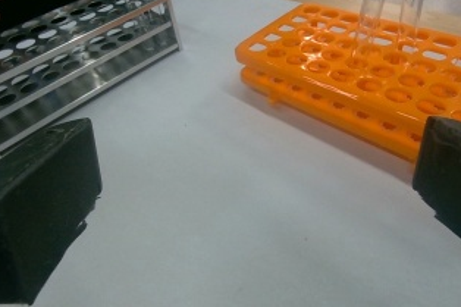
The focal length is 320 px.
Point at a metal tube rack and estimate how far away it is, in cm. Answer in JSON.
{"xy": [82, 63], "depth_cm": 33.7}
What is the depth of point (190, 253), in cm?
21.5
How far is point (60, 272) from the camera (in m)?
0.216
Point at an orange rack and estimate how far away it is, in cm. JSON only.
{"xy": [375, 94], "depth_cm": 23.4}
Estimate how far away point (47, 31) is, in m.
0.337
